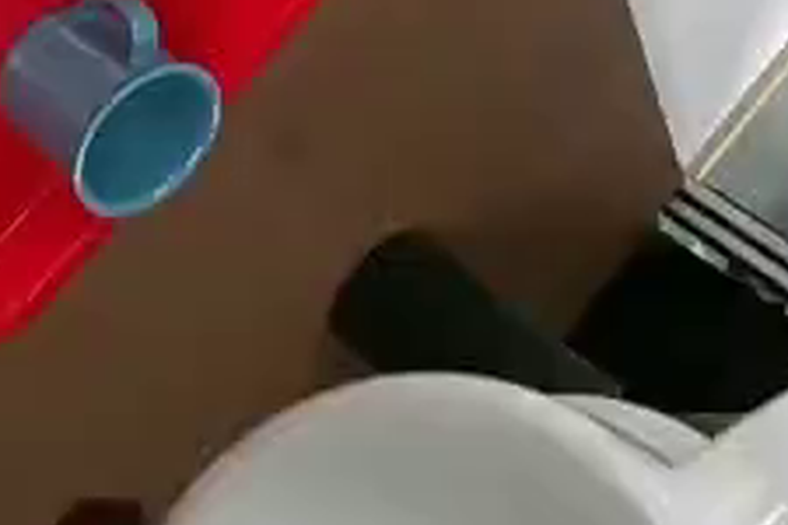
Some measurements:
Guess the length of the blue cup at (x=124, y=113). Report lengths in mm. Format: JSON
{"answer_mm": 91}
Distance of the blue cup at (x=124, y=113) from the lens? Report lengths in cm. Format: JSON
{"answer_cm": 58.0}
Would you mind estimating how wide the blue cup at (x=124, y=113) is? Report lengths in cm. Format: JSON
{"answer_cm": 6.3}
